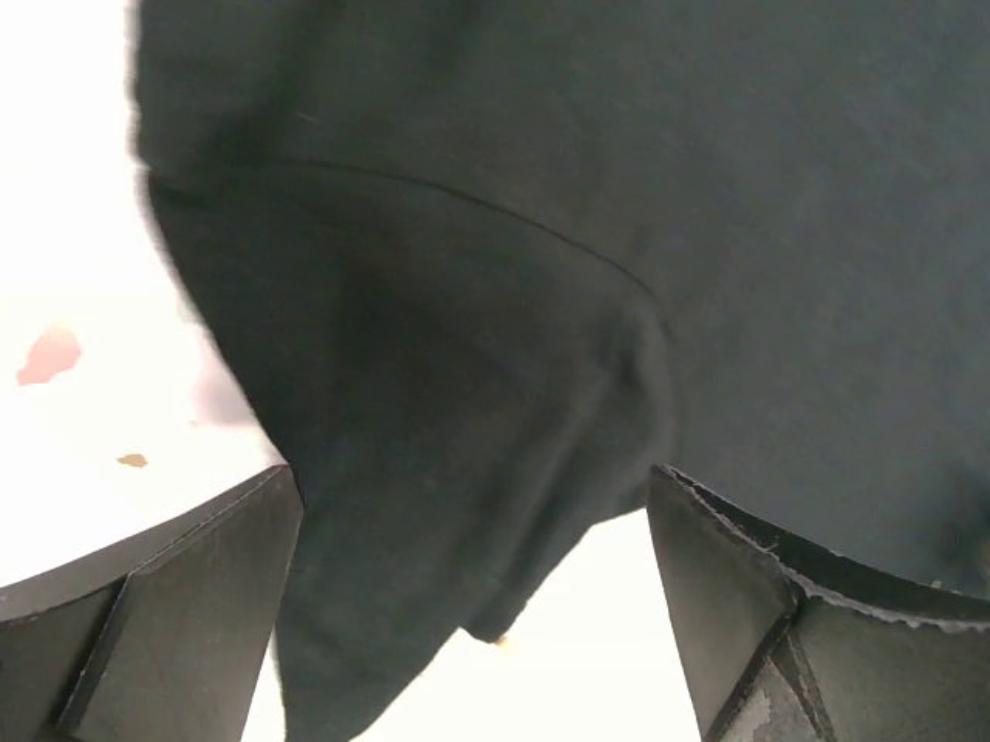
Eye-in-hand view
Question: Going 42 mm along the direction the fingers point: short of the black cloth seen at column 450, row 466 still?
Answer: no

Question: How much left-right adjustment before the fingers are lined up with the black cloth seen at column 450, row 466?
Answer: The left/right gap between the gripper fingers and the black cloth seen at column 450, row 466 measures 9 mm left.

